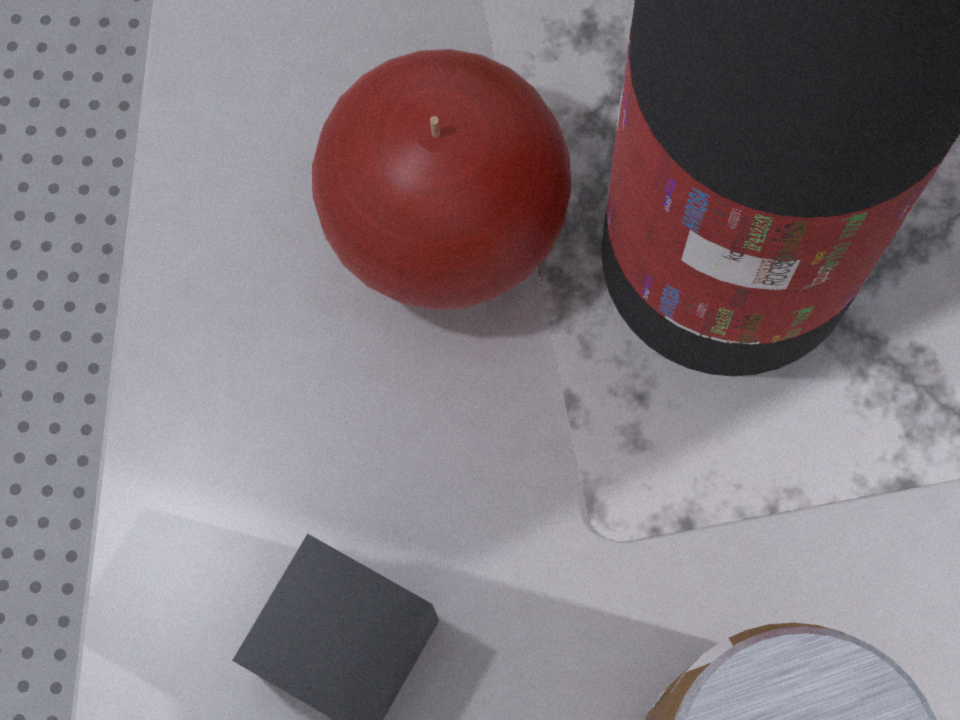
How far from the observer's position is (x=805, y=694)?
429mm

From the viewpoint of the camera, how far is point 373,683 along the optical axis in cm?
50.0

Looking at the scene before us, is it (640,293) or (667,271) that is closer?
(667,271)

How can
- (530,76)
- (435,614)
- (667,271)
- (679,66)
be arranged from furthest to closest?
(530,76) > (435,614) > (667,271) > (679,66)

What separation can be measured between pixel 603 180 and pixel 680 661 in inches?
6.55

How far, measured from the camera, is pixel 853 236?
1.431 ft

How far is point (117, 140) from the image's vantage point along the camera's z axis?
50.56 inches

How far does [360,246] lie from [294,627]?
118 mm

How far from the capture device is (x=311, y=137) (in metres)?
0.594

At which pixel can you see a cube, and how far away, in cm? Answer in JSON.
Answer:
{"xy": [337, 634], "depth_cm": 50.4}

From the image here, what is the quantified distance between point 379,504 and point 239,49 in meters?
0.174

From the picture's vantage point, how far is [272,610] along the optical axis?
0.507 m

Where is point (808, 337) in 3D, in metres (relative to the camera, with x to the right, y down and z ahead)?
(0.105, -0.007, 0.537)

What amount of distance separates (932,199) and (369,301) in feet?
0.646

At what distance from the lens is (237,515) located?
559mm

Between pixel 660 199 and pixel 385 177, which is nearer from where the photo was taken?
pixel 660 199

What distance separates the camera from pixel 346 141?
0.517 meters

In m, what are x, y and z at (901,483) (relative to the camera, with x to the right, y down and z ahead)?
(0.139, 0.041, 0.554)
